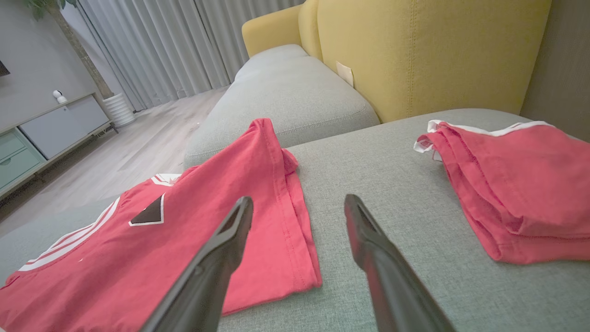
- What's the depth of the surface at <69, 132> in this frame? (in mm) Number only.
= 2050
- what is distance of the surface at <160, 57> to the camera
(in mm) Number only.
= 3193
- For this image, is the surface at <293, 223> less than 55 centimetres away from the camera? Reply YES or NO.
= YES
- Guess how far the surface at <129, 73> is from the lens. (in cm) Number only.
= 327.8
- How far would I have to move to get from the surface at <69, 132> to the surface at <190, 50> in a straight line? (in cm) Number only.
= 189.9
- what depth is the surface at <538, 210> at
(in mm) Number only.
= 154
